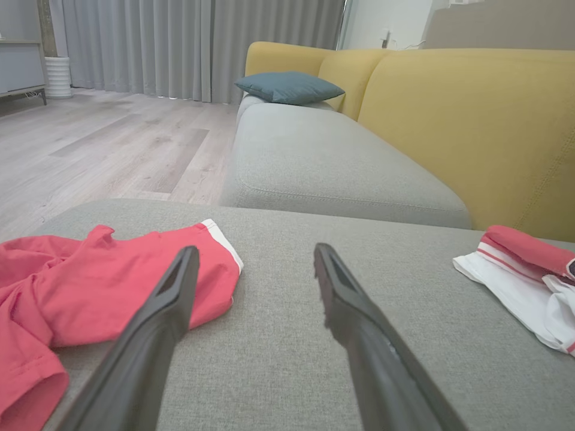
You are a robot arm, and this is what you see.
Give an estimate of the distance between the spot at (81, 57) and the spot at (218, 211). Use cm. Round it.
393 centimetres
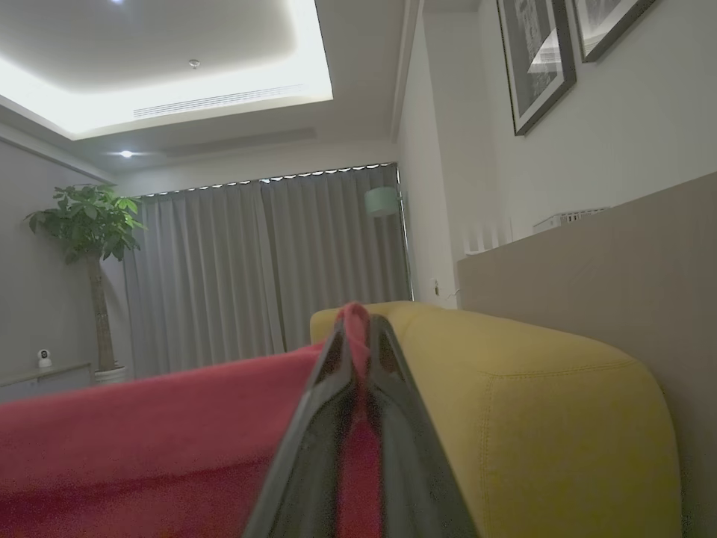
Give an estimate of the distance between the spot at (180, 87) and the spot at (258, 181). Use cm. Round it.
111 centimetres
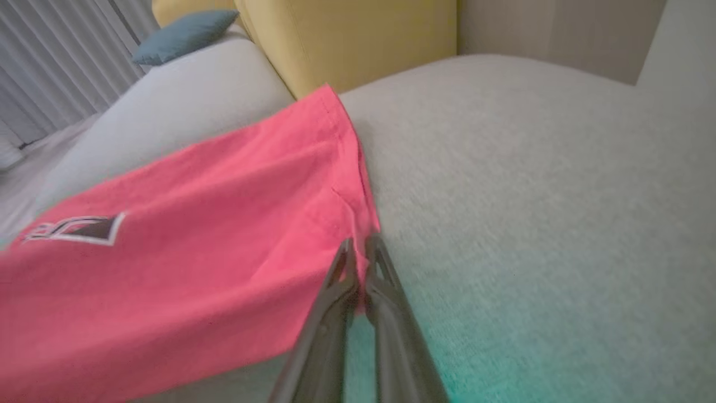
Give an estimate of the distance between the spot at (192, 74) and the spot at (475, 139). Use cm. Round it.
91 centimetres
